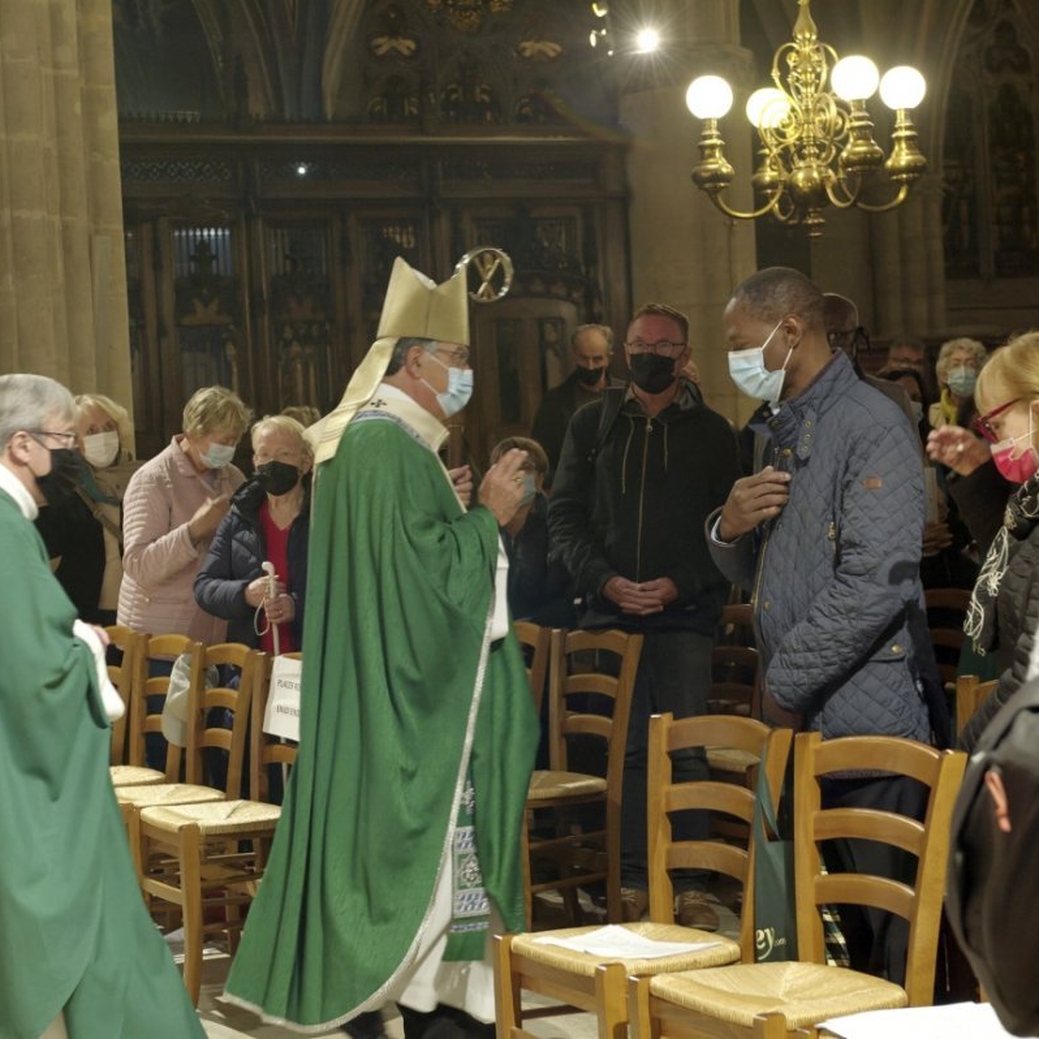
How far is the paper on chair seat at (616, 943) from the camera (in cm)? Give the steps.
Opposite edges: (534, 941), (721, 942)
True size ≈ 37.7 cm
Size in the image = sqrt((721 - 534)^2 + (942 - 941)^2) = 187 px
Focal length ≈ 2140 px
Depth = focal length * true size / size in the image = 2140 * 37.7 / 187 = 431.4 cm
